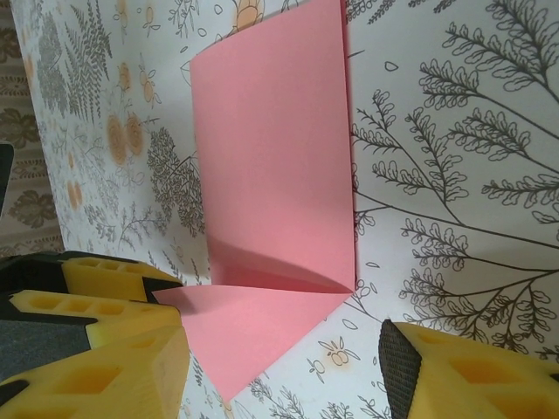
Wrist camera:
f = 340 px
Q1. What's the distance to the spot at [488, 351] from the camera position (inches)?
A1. 2.8

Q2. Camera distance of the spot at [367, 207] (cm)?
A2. 10.9

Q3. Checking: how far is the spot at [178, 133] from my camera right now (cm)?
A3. 19.1

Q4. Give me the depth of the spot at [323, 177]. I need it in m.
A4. 0.120

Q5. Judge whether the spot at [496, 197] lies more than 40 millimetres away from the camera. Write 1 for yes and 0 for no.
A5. 1

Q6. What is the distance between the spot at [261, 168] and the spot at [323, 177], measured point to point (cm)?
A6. 3.3

